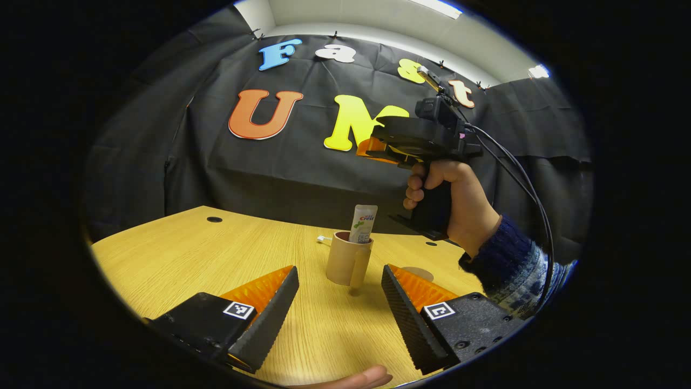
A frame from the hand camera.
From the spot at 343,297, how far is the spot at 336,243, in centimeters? About 10.2 centimeters.
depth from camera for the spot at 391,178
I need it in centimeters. About 67.3 centimeters.
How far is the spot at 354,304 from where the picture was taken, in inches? About 8.4 inches.
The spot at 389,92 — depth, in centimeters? About 63.7 centimeters.
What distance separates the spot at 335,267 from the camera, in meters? About 0.275 meters.
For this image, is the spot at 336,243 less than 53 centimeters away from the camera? Yes.
